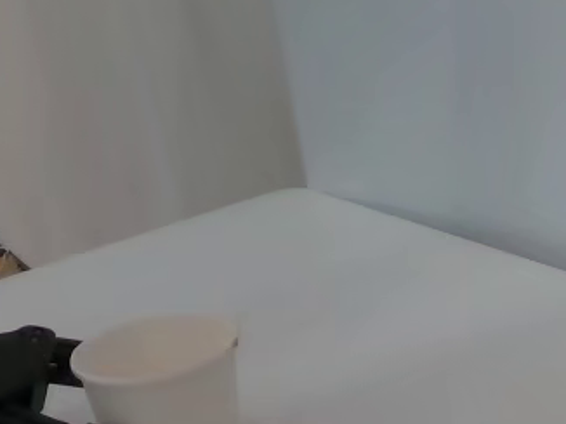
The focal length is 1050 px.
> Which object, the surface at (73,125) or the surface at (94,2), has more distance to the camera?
surface at (73,125)
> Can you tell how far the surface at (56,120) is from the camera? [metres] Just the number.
1.87
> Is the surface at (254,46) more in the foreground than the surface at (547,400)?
no
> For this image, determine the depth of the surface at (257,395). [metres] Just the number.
0.56
